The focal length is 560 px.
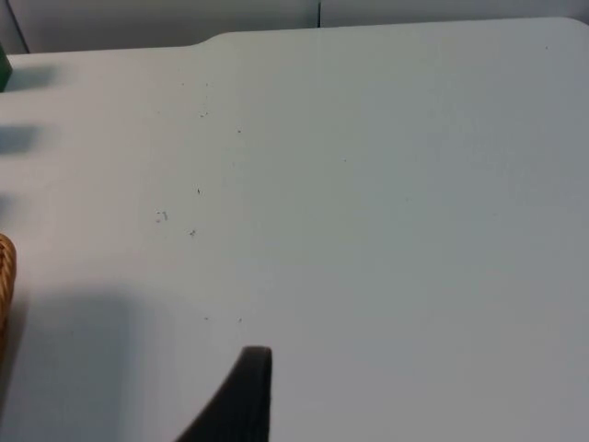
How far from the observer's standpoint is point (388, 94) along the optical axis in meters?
0.650

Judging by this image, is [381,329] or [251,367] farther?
[381,329]

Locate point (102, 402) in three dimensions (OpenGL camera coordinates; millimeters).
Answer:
(-138, -120, -409)

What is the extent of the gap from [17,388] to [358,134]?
399 millimetres

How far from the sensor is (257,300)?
0.464m

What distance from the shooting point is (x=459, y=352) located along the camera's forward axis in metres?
0.428

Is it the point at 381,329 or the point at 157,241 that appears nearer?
the point at 381,329

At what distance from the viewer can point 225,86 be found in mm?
670

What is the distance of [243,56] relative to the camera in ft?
2.333

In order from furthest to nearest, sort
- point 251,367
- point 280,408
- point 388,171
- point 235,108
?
point 235,108
point 388,171
point 280,408
point 251,367

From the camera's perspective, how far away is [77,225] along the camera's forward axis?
0.526 m

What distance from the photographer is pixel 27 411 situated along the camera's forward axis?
1.334 ft

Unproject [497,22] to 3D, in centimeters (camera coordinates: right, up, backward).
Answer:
(26.9, 28.4, -74.8)

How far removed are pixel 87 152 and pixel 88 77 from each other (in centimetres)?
14.3

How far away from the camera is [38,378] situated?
423 millimetres

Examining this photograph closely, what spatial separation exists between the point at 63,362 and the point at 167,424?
3.94 inches

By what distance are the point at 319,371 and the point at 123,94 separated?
1.388ft

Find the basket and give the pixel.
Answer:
(5, 275)
